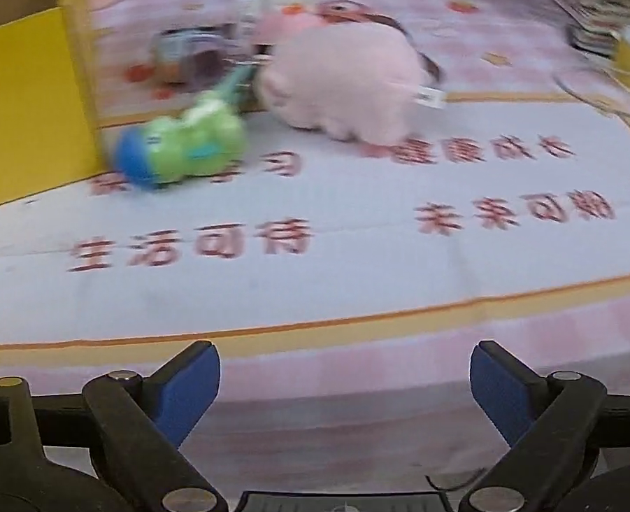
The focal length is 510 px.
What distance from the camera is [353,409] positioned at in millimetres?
228

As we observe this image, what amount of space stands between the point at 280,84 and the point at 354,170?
72mm

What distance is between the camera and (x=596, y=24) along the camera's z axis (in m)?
0.500

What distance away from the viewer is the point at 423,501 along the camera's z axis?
0.058 metres

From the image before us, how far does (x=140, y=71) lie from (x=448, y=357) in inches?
13.77

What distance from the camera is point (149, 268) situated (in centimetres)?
27.0

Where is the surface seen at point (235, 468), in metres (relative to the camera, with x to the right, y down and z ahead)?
(-0.039, 0.103, 0.238)

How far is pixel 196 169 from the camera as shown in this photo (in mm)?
306

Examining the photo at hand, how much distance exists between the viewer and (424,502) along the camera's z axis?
0.058m

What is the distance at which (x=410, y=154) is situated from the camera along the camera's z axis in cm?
33.9

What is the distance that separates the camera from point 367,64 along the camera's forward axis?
0.972 feet

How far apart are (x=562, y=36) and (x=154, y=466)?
58.8 cm

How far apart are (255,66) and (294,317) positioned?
0.212m

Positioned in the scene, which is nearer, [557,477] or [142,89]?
[557,477]

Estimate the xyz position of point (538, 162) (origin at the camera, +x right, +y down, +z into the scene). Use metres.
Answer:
(0.154, -0.064, 0.336)

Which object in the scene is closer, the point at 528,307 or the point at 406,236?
the point at 528,307

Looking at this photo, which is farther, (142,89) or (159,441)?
(142,89)

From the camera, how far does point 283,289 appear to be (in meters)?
0.262

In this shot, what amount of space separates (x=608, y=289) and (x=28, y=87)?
0.349 meters

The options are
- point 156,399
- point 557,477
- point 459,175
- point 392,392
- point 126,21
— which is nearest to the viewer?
point 557,477

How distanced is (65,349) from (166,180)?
0.385 ft

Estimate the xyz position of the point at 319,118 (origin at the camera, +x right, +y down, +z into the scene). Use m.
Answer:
(0.003, -0.089, 0.334)

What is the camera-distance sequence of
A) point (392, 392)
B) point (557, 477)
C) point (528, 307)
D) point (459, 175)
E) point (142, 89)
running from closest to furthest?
point (557, 477)
point (392, 392)
point (528, 307)
point (459, 175)
point (142, 89)
